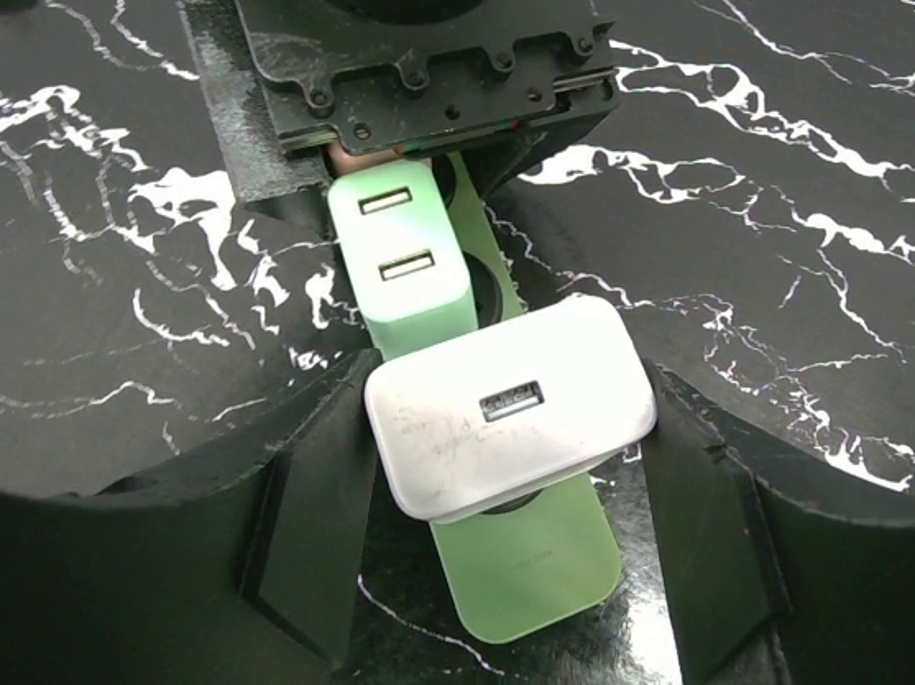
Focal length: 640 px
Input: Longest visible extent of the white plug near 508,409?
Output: 54 mm.
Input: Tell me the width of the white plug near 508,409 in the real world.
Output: 32 mm.
